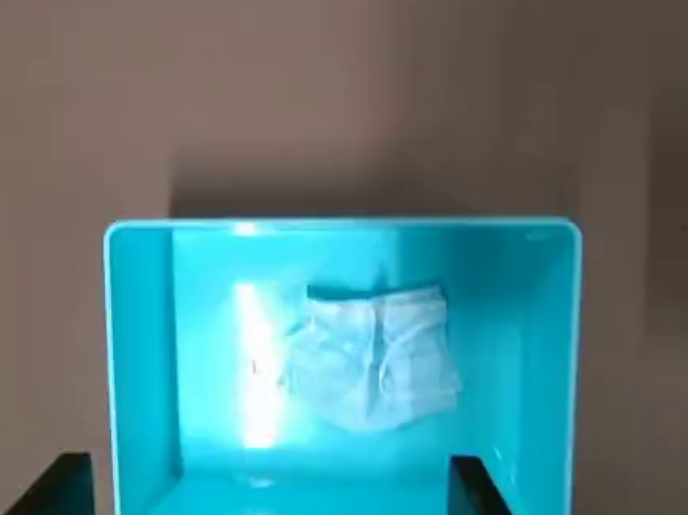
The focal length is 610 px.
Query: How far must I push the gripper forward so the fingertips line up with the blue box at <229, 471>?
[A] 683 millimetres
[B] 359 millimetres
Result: B
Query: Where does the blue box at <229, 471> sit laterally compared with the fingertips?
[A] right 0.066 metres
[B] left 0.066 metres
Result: B
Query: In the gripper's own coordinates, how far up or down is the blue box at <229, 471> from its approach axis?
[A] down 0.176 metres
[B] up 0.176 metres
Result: A
